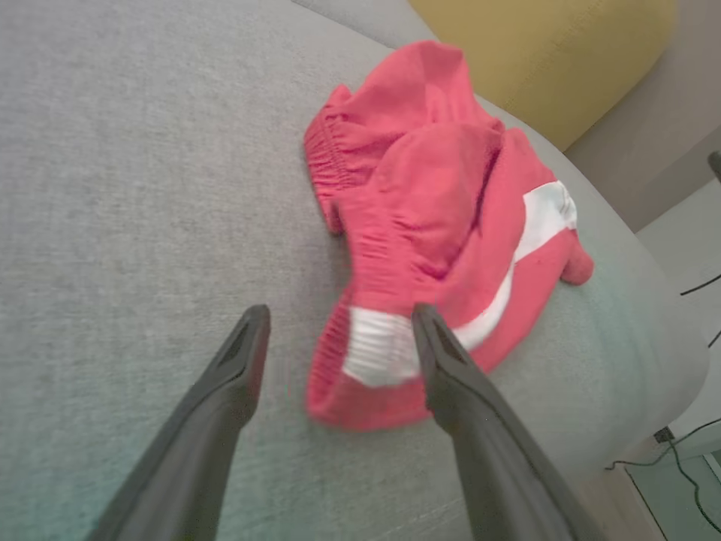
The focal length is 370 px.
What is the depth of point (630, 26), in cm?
64.7
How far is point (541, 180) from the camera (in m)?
0.285
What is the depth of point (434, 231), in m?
0.151
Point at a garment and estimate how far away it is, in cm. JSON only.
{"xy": [436, 203], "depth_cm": 15.6}
